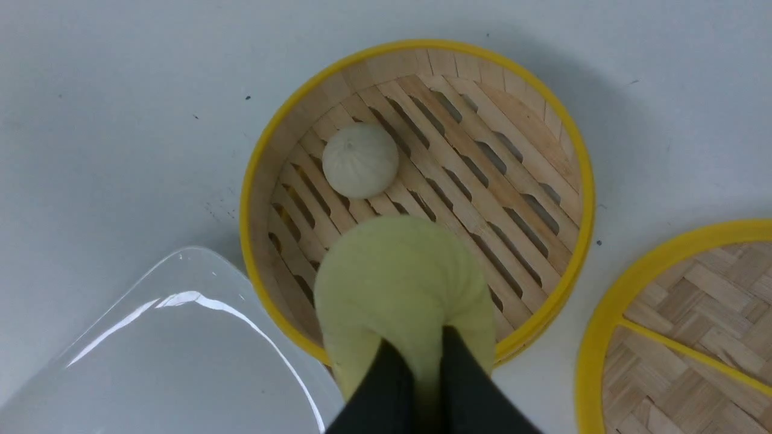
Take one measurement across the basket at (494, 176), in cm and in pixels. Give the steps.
Physical size ≈ 22.1 cm
Opposite edges: (240, 203), (592, 200)
Size in pixels = √((592 - 240)² + (203 - 200)²) = 352 px
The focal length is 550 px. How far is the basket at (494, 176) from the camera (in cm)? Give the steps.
Distance from the camera = focal length · physical size / size in pixels = 550 · 22.1 / 352 = 34.5 cm
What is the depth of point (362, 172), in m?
0.358
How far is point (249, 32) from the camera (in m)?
0.490
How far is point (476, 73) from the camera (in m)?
0.380
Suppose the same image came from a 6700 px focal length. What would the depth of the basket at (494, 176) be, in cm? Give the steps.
Distance from the camera = focal length · physical size / size in pixels = 6700 · 22.1 / 352 = 420.7 cm
